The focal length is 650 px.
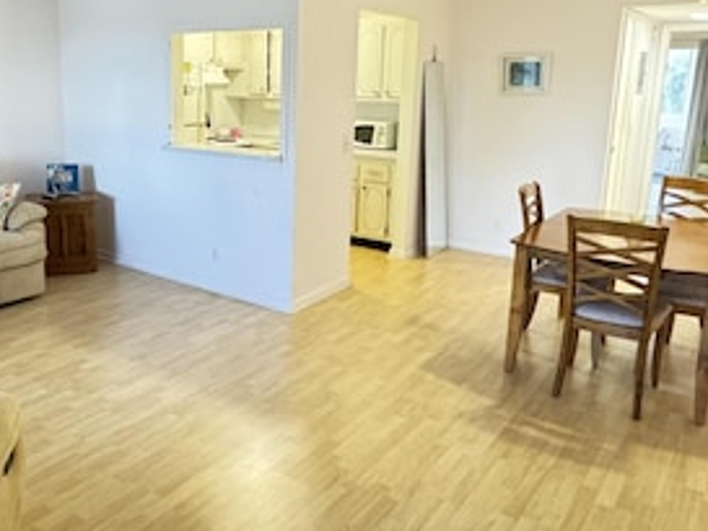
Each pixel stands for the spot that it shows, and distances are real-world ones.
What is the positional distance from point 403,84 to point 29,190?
11.0 ft

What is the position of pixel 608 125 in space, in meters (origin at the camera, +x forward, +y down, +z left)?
(5.50, -1.15, -1.92)

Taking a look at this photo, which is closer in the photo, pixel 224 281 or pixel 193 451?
pixel 193 451

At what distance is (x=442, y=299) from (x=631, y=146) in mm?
2372

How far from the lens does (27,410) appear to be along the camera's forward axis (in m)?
2.91

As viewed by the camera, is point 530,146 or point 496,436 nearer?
point 496,436

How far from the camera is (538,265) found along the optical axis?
12.8 feet

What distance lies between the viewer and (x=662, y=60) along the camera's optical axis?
6.09 metres

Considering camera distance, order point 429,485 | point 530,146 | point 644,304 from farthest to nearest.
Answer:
point 530,146, point 644,304, point 429,485

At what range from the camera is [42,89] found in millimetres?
4967

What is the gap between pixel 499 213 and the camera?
20.1 feet

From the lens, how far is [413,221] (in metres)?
5.96

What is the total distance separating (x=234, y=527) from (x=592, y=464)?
1523 mm

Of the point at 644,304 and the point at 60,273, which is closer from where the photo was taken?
the point at 644,304

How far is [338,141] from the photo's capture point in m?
4.57

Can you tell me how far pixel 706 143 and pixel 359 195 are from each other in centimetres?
571

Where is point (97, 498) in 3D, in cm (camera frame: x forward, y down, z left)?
(239, 87, 98)

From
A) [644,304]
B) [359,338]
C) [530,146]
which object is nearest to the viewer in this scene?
[644,304]

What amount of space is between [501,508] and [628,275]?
1.27 m

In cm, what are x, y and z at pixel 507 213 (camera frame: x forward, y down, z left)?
(610, -50, -128)

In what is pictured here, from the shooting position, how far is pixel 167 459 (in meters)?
2.68

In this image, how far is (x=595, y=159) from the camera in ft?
18.4

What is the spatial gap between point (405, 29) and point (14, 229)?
139 inches
